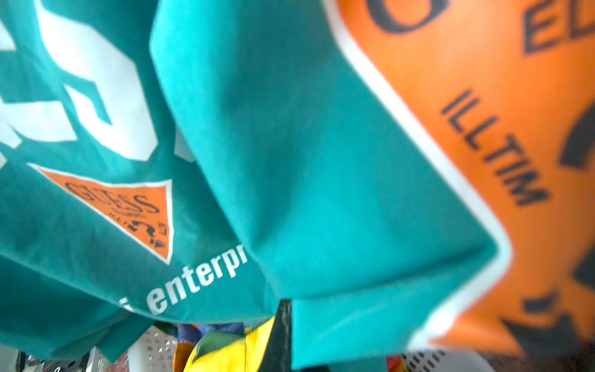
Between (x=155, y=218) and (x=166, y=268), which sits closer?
(x=155, y=218)

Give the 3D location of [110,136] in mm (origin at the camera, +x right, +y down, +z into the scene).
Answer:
(-65, -17, 76)

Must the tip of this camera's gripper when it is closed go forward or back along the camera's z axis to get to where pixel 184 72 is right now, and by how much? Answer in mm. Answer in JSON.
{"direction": "back", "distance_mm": 44}

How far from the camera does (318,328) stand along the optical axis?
70 millimetres

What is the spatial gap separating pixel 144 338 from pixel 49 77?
0.975ft

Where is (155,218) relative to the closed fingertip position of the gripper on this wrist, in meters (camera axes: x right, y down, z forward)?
(-0.069, -0.036, 0.011)

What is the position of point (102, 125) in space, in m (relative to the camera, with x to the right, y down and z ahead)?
(-0.066, -0.020, 0.074)

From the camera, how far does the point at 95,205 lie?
4.23 inches

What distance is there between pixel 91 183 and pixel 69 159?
12 millimetres

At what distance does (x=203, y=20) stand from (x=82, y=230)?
132mm

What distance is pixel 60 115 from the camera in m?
0.08

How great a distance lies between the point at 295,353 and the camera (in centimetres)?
6.3

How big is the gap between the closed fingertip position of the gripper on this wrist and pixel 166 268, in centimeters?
8.8

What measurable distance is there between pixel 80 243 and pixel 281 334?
0.13 metres

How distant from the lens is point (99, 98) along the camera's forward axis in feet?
0.22

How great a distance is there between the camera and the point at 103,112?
71mm

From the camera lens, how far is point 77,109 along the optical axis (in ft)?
0.24

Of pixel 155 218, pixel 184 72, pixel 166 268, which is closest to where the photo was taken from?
pixel 184 72

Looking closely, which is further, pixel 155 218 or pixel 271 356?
pixel 155 218

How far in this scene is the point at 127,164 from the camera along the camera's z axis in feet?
0.27

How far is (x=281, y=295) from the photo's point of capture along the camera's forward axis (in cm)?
9.0

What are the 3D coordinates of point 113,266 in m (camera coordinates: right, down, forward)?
(-0.107, 0.045, 0.127)

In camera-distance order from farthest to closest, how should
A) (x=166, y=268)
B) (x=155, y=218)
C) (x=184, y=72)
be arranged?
1. (x=166, y=268)
2. (x=155, y=218)
3. (x=184, y=72)

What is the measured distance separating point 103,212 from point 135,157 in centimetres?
5.3

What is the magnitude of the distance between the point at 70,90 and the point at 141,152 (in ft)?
0.09

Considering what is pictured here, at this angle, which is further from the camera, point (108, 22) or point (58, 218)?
point (58, 218)
